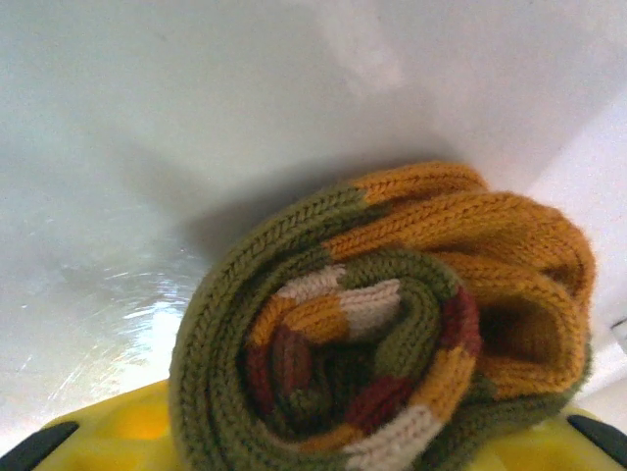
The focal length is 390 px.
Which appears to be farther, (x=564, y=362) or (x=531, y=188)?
(x=531, y=188)

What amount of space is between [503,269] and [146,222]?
63mm

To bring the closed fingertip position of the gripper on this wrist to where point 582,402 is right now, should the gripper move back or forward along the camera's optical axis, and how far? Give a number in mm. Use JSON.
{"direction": "forward", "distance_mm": 578}

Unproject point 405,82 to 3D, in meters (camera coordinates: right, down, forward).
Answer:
(0.015, -0.025, 0.063)

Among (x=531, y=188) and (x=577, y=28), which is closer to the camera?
(x=577, y=28)

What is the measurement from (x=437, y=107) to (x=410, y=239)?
0.02m

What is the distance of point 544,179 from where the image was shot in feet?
0.32

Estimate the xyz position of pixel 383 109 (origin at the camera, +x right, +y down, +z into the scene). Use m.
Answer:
(0.012, -0.021, 0.066)

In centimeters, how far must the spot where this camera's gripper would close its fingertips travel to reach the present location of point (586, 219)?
9.9

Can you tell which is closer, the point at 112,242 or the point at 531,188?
the point at 112,242

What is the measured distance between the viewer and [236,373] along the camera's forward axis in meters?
0.06

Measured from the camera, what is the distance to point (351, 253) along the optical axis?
6.7 cm

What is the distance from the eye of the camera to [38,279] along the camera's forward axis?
0.225 ft

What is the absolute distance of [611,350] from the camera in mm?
338

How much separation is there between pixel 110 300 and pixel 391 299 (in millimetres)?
57

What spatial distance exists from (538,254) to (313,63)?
0.173 feet

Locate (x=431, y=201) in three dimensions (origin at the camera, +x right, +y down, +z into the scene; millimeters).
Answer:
(21, -6, 69)

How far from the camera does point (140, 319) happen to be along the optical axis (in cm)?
8.6

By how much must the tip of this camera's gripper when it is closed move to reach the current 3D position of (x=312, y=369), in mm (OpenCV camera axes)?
(-2, -11, -24)

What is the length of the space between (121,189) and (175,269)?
22mm

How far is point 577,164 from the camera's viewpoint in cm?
9.7

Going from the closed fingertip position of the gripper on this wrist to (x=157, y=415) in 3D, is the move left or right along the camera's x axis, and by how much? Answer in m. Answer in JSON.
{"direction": "left", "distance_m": 0.031}

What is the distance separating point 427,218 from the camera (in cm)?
6.8

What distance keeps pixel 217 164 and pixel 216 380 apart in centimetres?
3.4

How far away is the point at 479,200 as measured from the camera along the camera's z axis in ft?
0.22
